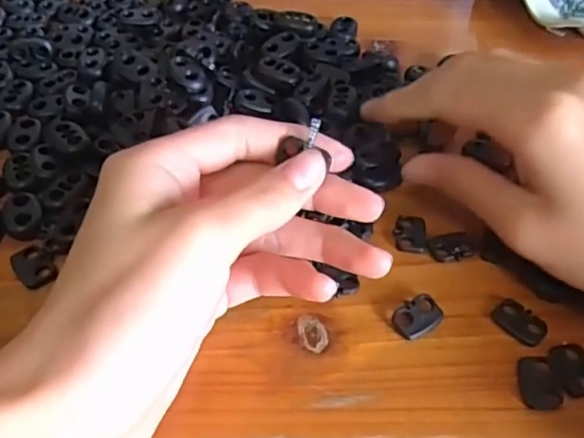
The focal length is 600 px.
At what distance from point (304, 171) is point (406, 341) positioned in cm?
7.1

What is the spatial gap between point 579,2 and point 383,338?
0.804 feet

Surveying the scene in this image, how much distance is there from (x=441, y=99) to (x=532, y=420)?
112 mm

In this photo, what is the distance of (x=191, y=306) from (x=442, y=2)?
282mm

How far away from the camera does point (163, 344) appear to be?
15.4cm

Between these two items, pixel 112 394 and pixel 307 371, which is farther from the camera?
pixel 307 371

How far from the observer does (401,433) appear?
7.42 inches

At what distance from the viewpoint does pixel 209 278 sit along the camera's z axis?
0.531 feet

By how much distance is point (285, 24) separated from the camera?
0.30 m

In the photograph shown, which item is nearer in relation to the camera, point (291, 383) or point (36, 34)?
point (291, 383)

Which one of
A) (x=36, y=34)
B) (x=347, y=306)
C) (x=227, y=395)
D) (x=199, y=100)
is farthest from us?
(x=36, y=34)

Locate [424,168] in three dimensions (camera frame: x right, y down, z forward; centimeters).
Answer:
(5.1, -2.0, 23.1)

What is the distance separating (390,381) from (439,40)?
212 mm

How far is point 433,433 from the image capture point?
0.19 meters

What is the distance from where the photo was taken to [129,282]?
0.487 feet

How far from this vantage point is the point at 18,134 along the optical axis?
0.26m

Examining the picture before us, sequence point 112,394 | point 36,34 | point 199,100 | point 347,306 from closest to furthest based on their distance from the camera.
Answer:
1. point 112,394
2. point 347,306
3. point 199,100
4. point 36,34

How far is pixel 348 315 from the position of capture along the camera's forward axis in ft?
0.71

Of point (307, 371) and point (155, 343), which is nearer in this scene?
point (155, 343)

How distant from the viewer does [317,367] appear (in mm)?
203

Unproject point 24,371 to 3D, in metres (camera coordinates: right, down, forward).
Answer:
(-0.063, 0.036, 0.141)

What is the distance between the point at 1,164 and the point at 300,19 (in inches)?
6.26

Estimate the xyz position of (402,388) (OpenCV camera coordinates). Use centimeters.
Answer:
(3.7, 5.6, 19.9)
